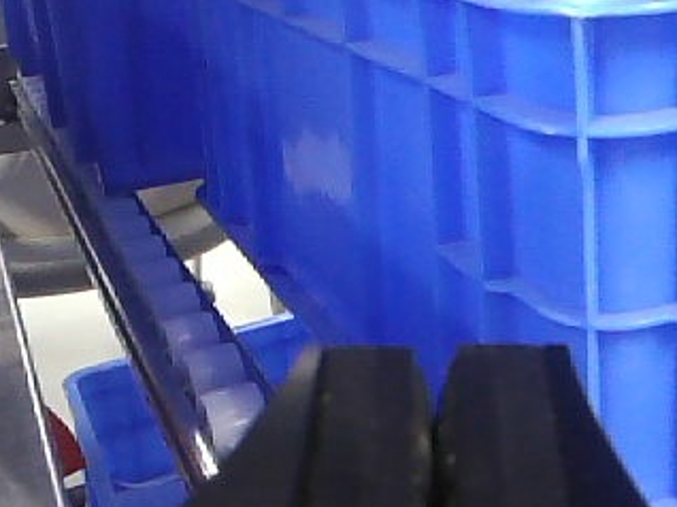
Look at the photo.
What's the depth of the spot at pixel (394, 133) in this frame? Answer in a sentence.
In camera coordinates, the spot at pixel (394, 133) has a depth of 0.322 m.
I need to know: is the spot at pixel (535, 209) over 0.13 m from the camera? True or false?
True.
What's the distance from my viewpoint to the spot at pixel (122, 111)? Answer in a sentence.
The camera is separated from the spot at pixel (122, 111) by 0.617 m.
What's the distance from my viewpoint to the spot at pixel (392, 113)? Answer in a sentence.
The spot at pixel (392, 113) lies at roughly 0.321 m from the camera.
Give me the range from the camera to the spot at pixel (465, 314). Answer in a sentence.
In this image, the depth of the spot at pixel (465, 314) is roughly 0.299 m.
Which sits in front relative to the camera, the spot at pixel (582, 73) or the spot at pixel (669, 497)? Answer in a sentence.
Measured from the camera, the closer of the spot at pixel (582, 73) and the spot at pixel (669, 497) is the spot at pixel (582, 73).
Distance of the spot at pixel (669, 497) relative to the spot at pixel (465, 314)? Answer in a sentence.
The distance from the spot at pixel (465, 314) to the spot at pixel (669, 497) is 0.071 m.
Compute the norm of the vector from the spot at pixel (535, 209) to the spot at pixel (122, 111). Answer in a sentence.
The real-world distance between the spot at pixel (535, 209) and the spot at pixel (122, 111) is approximately 0.406 m.
